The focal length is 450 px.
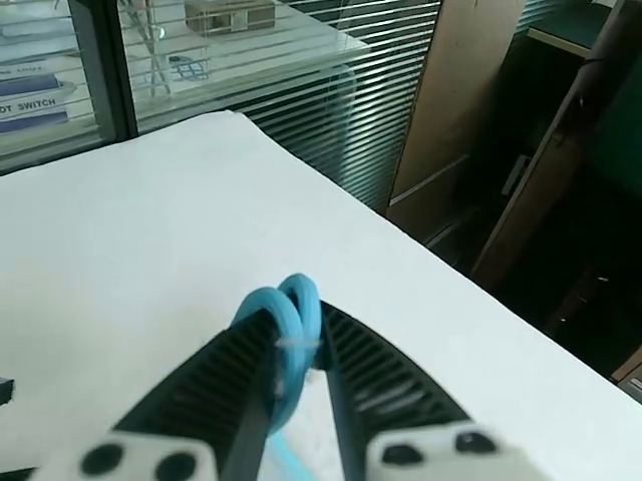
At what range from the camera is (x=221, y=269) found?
0.549 meters

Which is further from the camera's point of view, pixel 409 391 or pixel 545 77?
pixel 545 77

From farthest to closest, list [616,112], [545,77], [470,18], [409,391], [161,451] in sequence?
1. [545,77]
2. [470,18]
3. [616,112]
4. [409,391]
5. [161,451]

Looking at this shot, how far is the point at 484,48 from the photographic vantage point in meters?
1.257

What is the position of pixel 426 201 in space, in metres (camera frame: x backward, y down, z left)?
(-1.628, -0.139, -0.348)

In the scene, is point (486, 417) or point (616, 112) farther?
point (616, 112)

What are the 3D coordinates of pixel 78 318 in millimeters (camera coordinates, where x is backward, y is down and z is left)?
(-473, 81, 262)

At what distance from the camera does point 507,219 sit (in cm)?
130.1

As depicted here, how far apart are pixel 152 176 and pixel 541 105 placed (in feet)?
5.074

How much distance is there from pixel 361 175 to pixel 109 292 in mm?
860

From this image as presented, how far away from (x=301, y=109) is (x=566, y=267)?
74.3cm

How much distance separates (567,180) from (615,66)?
0.924ft

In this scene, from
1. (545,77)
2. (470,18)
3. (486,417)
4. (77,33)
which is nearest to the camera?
(486,417)

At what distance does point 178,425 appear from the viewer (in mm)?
89

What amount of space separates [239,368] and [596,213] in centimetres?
107.9

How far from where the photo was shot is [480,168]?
1.842 m

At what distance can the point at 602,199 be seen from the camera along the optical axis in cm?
97.7

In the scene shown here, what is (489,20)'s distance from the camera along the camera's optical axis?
1184mm

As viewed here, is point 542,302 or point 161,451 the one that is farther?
point 542,302

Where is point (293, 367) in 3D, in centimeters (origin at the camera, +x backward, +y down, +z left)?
(-12.0, 3.4, 1.0)

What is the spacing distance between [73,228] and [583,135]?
110.7 cm

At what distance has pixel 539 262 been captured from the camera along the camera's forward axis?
115.6 cm

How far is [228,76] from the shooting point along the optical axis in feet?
2.631
